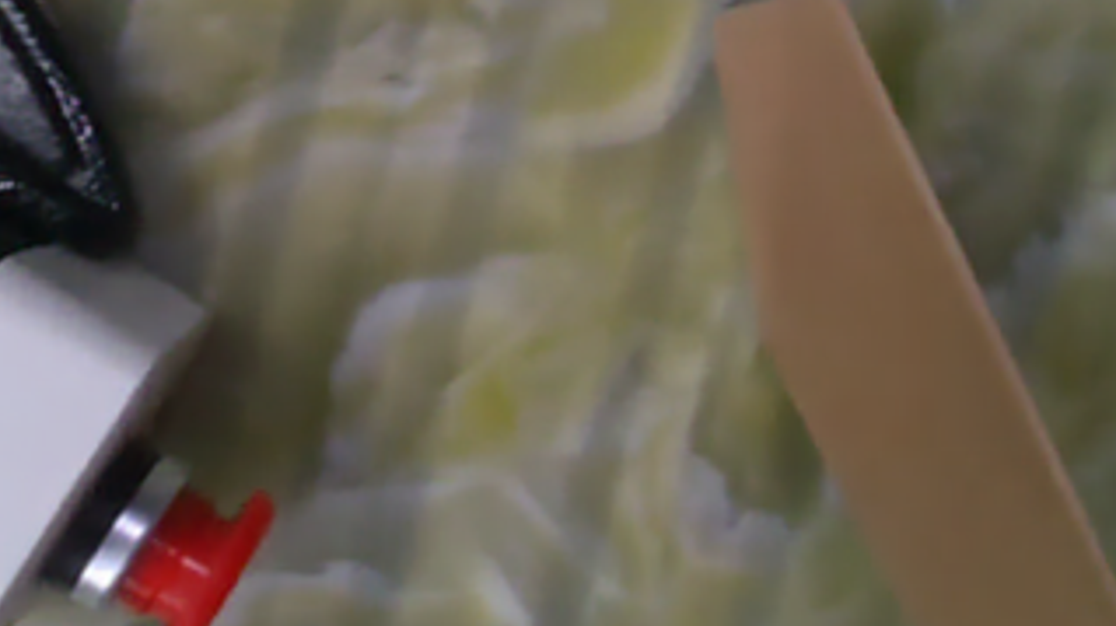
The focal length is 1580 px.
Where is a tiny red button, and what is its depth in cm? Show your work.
Pixel: (190, 557)
Endpoints: (144, 540), (228, 591)
Apparent span = sqrt((228 - 144)^2 + (591 - 540)^2) = 98 px
True span ≈ 1.7 cm
Distance from the camera = focal length * true span / apparent span = 1580 * 1.7 / 98 = 27.4 cm
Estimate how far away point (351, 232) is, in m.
0.321
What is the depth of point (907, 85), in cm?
32.9
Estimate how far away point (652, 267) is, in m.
0.327
